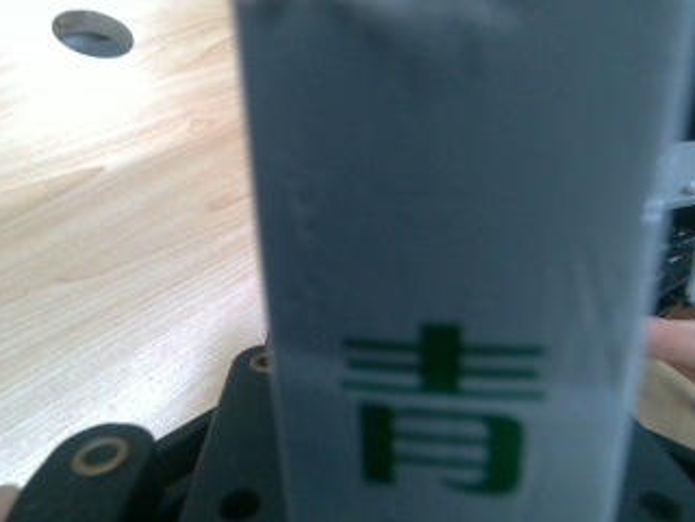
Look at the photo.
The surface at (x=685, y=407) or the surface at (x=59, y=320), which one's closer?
the surface at (x=59, y=320)
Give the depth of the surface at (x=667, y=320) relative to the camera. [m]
0.254m
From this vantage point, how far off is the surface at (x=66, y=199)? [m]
0.245m
